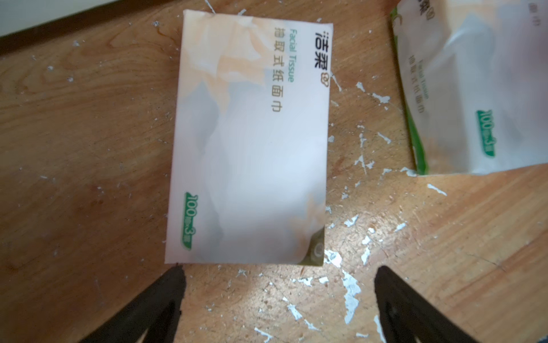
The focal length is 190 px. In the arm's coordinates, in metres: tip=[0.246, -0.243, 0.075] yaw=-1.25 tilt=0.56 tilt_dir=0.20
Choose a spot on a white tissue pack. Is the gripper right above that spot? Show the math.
White tissue pack: pixel (250, 165)
Going straight down, the gripper lands at: (276, 272)
Error right in the image ≈ -0.013 m
Error up in the image ≈ 0.052 m
Image right, in the arm's axes = (cos(yaw), sin(yaw)) = (cos(-1.25), sin(-1.25)) = (0.315, -0.949)
Image up, in the arm's axes = (-sin(yaw), cos(yaw)) = (0.949, 0.315)
Move = error right × image right + error up × image up = -0.013 × (0.315, -0.949) + 0.052 × (0.949, 0.315) = (0.045, 0.029) m
New position = tip + move = (0.246, -0.243) + (0.045, 0.029) = (0.291, -0.214) m
Length of the move = √(0.045² + 0.029²) = 0.054 m
Lined up (within 0.02 m)? 0.054 ≥ 0.02, so no
